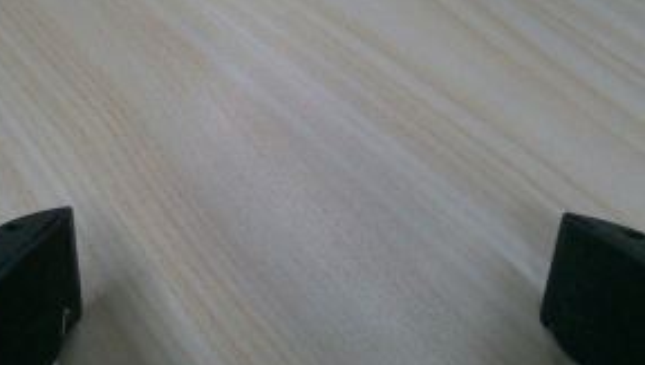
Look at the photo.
ok so the point at column 39, row 234 and the point at column 303, row 27, which one is further away from the camera in this shot
=> The point at column 303, row 27
Tell me if the point at column 5, row 242 is nearer to the camera than 30 mm. (yes/no)
=> No
depth from camera for the point at column 14, row 193
=> 102 mm
